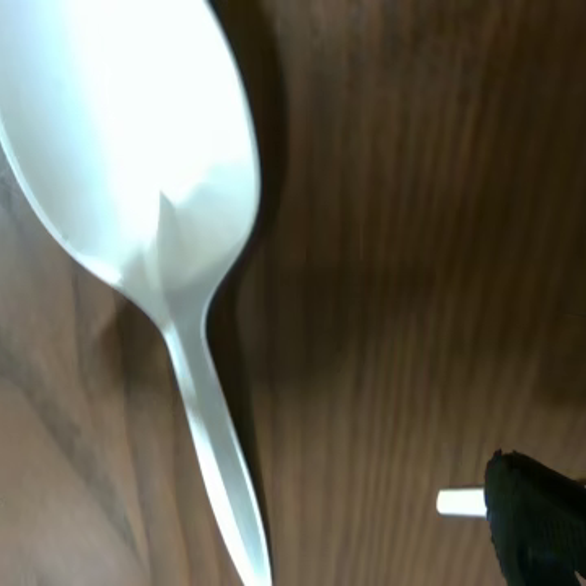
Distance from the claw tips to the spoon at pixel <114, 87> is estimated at 0.069 metres.
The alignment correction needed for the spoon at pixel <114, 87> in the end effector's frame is 0.017 metres left and 0.065 metres up.
